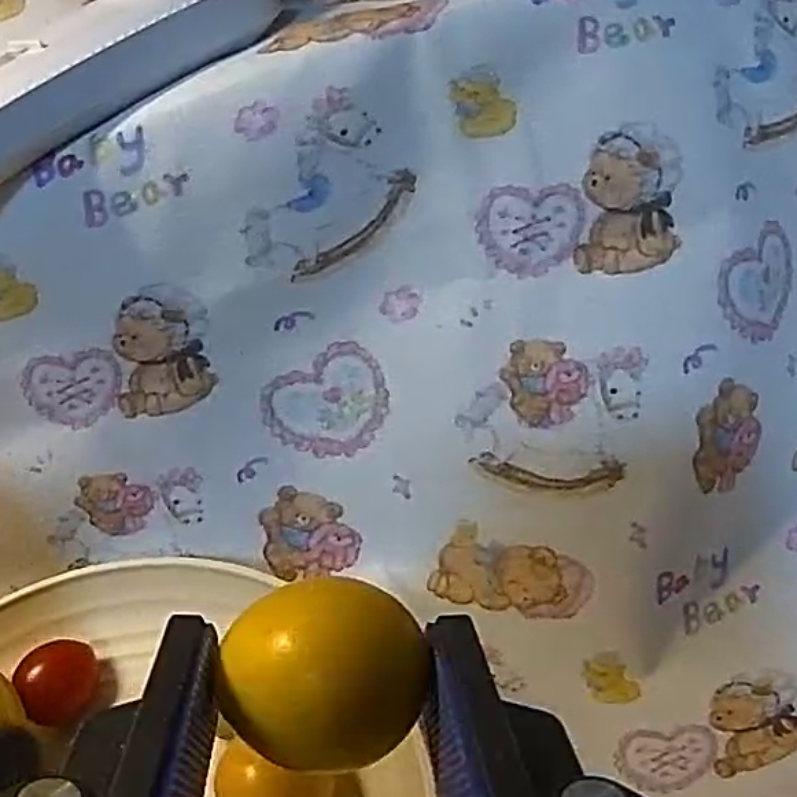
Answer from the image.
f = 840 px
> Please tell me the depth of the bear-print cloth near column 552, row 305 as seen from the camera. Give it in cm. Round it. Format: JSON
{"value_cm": 21}
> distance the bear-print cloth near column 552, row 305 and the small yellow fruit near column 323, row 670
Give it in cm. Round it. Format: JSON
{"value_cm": 14}
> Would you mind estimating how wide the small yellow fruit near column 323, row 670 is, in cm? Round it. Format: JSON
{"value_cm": 3}
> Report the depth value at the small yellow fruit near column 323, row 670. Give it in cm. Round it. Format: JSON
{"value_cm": 11}
